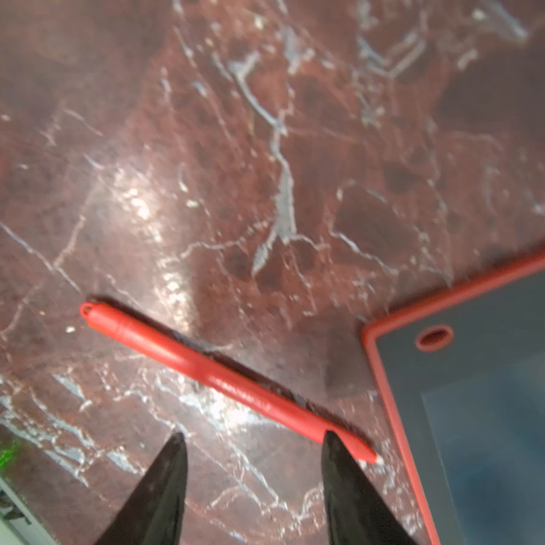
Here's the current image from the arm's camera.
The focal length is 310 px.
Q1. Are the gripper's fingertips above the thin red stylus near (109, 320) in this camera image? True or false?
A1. False.

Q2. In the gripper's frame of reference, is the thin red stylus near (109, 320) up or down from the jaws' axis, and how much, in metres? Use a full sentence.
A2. For the arm to point straight at the thin red stylus near (109, 320), its up/down shift in the gripper's own frame is 0.032 metres up.

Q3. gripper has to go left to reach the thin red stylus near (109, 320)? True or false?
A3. true

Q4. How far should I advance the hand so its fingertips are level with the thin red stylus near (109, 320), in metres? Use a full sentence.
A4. The thin red stylus near (109, 320) lies ahead of the gripper tips, along the gripper axis, by 0.016 metres.

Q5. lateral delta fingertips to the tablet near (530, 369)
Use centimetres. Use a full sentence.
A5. The side offset from the fingertips to the tablet near (530, 369) works out to 9.1 centimetres to the right.

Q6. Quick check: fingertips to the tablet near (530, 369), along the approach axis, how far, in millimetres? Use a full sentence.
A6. Looking down the gripper's axis, the fingertips are behind the tablet near (530, 369) by 13 millimetres.

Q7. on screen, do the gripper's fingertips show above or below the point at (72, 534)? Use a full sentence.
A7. The gripper's fingertips appear above the point at (72, 534) in the camera image.

